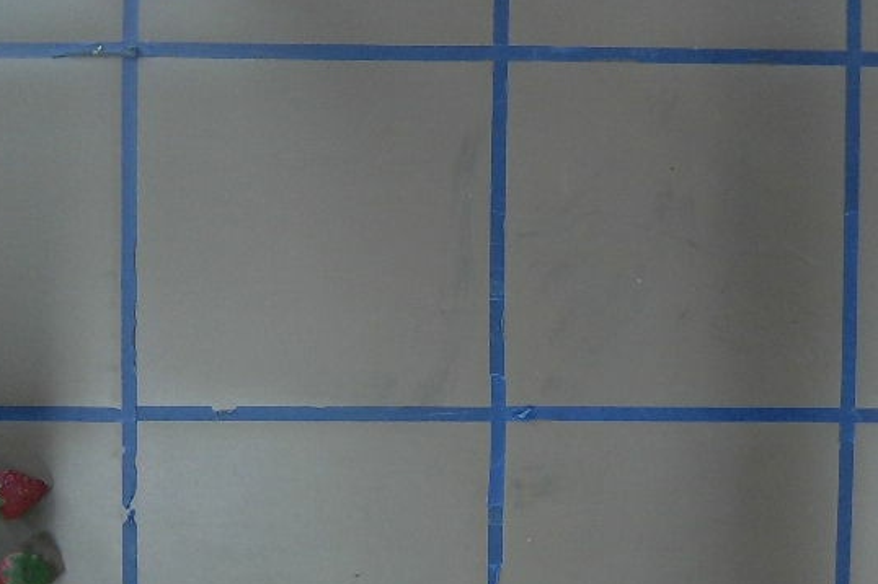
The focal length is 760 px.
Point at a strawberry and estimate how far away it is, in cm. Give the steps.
Pixel: (7, 493)
Endpoints: (12, 470), (12, 517)
Apparent span = 517 - 470 = 47 px
True span: about 3.0 cm
Depth = focal length * true span / apparent span = 760 * 3.0 / 47 = 48.5 cm
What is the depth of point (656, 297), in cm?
50.2
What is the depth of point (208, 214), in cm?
49.3
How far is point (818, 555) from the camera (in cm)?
51.2
